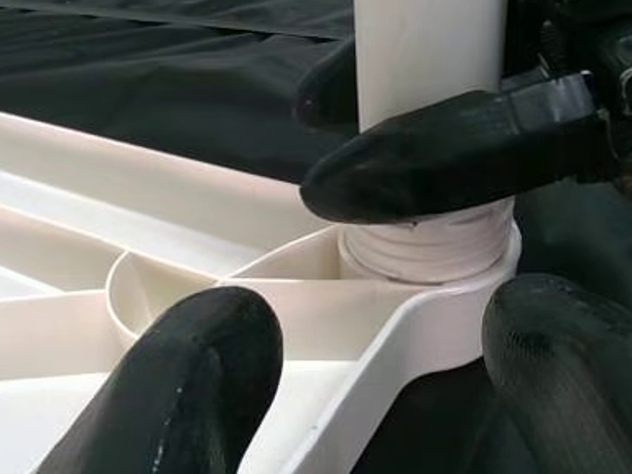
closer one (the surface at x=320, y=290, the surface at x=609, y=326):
surface at x=609, y=326
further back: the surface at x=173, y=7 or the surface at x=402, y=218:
surface at x=173, y=7
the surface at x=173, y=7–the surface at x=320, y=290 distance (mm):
423
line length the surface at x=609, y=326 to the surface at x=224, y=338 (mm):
45
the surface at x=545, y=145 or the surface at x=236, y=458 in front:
surface at x=236, y=458
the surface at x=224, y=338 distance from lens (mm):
81
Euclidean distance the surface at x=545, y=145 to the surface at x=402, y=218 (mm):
38
